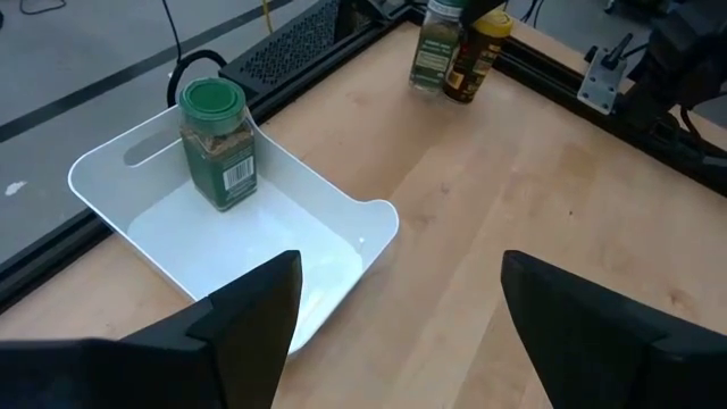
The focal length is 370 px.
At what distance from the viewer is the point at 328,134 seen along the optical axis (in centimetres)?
41.0

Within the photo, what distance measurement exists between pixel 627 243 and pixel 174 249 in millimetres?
466

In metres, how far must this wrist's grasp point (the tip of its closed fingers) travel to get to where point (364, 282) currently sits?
0.218

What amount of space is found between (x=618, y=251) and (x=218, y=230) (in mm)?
416

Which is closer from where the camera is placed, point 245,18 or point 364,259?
point 364,259

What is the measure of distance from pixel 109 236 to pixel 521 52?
1.934ft

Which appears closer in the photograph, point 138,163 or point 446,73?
point 138,163

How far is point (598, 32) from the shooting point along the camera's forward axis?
258.0 centimetres

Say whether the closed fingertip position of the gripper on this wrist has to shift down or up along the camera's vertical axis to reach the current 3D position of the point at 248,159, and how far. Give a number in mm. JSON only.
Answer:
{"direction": "up", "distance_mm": 59}

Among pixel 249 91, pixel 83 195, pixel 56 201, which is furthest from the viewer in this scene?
pixel 56 201

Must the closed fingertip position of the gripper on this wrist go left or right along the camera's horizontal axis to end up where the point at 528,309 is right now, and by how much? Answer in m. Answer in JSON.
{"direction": "right", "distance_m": 0.030}

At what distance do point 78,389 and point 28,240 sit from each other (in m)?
1.429

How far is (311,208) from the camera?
338mm

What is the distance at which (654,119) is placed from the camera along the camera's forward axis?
493 mm

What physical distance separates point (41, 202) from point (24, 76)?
62.5 cm

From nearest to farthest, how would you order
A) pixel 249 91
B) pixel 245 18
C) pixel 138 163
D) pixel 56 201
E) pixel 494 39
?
1. pixel 138 163
2. pixel 494 39
3. pixel 249 91
4. pixel 56 201
5. pixel 245 18

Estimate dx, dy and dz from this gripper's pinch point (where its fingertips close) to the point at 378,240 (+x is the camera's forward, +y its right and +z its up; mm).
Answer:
(184, 0, -6)

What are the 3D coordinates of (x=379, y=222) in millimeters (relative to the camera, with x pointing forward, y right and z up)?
(286, 10, -11)

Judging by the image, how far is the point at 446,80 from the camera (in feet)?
1.581

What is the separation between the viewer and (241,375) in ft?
0.223

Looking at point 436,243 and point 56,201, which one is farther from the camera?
point 56,201

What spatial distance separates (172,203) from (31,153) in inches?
52.94

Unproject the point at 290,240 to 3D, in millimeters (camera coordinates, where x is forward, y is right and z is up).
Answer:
(325, -67, -28)

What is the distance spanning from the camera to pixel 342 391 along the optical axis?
270 millimetres

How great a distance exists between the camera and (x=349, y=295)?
0.312 m

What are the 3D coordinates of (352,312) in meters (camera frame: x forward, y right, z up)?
(0.304, -0.011, -0.087)

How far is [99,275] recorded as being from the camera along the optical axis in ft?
0.915
